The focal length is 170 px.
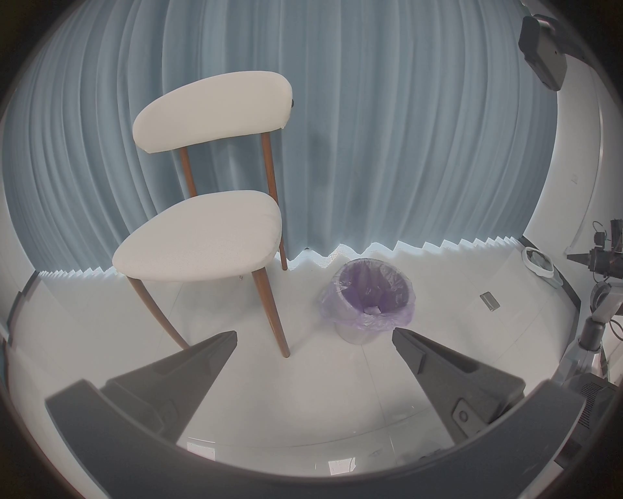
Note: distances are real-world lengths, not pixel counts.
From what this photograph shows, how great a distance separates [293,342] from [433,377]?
584 mm

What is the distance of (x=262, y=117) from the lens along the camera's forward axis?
365 mm

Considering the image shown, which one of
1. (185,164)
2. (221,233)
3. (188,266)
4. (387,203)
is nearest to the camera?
(188,266)

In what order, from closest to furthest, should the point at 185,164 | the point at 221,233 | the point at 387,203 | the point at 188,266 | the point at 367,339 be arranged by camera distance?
the point at 188,266 < the point at 221,233 < the point at 185,164 < the point at 367,339 < the point at 387,203

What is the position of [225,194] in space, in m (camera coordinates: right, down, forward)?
(-0.256, -0.164, 0.453)

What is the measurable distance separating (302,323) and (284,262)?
0.31 metres

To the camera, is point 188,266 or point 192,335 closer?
point 188,266

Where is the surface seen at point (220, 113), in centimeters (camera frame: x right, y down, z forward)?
(-25.5, -38.2, 35.4)

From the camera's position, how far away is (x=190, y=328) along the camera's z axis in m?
0.56

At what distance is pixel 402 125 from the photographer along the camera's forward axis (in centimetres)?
56.1

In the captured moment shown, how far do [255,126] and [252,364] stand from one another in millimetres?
742

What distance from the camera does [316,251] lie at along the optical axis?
90.4 centimetres

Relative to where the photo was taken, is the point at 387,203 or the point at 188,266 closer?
the point at 188,266

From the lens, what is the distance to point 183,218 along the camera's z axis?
35.0cm

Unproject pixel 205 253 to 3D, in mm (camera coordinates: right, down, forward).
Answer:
(-177, 6, 253)

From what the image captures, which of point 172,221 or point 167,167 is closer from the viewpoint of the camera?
point 172,221

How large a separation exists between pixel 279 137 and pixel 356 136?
317mm

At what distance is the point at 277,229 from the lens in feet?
1.05

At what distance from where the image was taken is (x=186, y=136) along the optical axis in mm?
374

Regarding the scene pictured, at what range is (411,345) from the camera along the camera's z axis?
71mm

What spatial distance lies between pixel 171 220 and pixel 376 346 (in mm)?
790

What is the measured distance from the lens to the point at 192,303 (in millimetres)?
657

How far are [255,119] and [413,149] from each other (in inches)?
27.09
